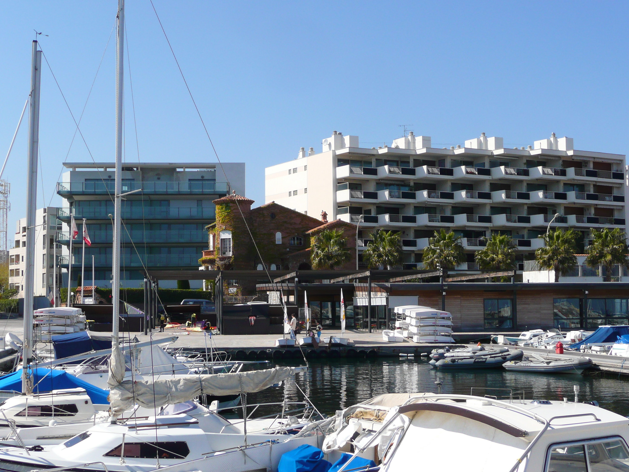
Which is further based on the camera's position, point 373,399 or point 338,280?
point 338,280

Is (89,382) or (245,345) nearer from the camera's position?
(89,382)

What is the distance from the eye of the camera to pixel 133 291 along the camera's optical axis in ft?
224

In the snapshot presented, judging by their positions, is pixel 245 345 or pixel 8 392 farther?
pixel 245 345

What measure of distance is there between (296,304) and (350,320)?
8.20 meters

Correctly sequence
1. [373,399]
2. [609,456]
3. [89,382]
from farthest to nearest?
[89,382] > [373,399] > [609,456]

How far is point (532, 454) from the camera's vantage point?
7534mm

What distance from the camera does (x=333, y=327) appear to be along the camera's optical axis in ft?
196

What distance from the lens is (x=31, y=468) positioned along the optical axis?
12.4 metres

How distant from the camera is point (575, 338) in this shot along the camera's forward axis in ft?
142

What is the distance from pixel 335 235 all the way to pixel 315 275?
41.8 ft

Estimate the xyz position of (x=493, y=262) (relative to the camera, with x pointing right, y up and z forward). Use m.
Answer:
(19.20, -2.81, 67.66)

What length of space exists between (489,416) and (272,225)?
6735cm

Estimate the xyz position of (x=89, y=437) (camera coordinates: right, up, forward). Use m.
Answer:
(-4.69, -4.20, 13.02)

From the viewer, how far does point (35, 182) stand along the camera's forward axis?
22.9 metres

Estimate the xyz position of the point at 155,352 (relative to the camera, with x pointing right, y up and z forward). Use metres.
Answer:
(-6.46, -4.74, 25.41)

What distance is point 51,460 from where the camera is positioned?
12612mm

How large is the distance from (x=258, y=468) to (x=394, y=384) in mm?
18356

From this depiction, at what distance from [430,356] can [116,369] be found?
28.5m

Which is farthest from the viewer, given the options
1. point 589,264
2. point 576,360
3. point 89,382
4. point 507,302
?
point 589,264

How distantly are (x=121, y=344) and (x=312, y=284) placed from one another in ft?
104

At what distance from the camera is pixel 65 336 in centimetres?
2851

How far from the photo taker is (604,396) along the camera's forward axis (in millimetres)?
28187
